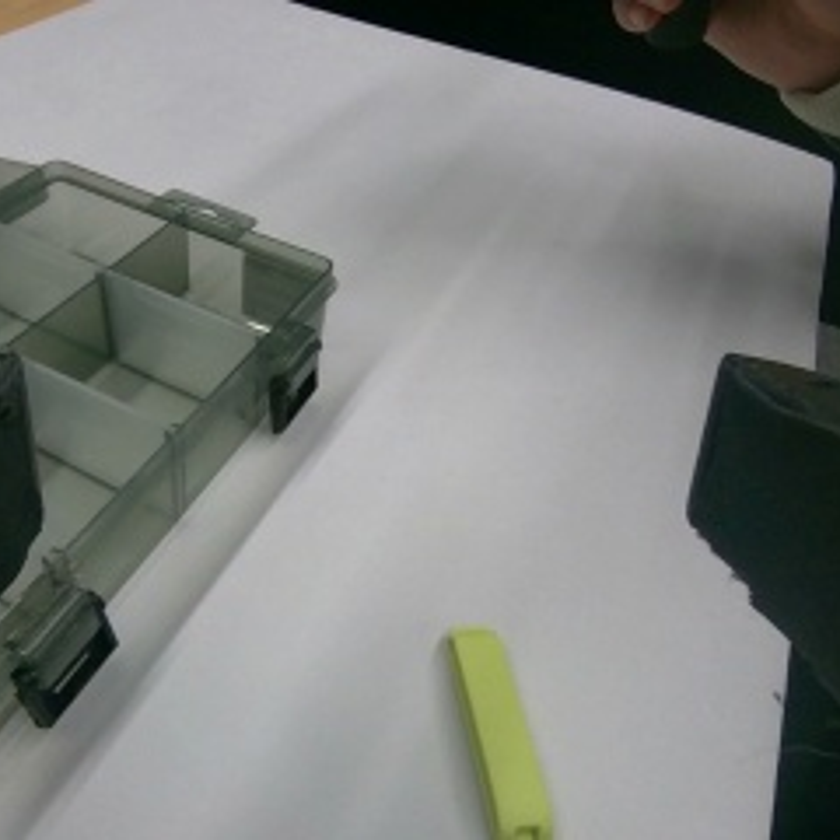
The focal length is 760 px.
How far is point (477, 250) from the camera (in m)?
0.367
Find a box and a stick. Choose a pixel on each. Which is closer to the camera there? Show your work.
Box: at (103, 334), depth ~ 27.3 cm
Stick: at (502, 726), depth ~ 19.1 cm
Depths: 19.1 < 27.3
Closer: stick
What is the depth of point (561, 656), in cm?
21.8
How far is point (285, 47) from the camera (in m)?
0.529
